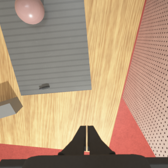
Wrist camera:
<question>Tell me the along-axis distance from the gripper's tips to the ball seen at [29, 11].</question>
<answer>Counting only the direction the gripper points, the ball seen at [29, 11] is ahead of the jaw tips by 8.7 inches.</answer>
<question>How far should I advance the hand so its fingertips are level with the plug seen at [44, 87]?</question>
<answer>Counting only the direction the gripper points, the plug seen at [44, 87] is ahead of the jaw tips by 10.9 inches.</answer>
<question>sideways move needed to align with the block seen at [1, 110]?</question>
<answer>The lateral offset of the block seen at [1, 110] from the gripper fingertips is 10.5 inches left.</answer>
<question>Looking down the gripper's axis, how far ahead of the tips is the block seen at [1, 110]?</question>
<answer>The forward offset of the block seen at [1, 110] from the gripper's fingertips along the gripper's axis is 9.5 inches.</answer>
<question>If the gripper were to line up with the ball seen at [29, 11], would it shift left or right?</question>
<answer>Relative to my fingers, the ball seen at [29, 11] is on my left.</answer>
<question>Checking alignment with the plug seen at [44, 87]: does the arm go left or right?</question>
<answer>The plug seen at [44, 87] is positioned to the gripper's left.</answer>
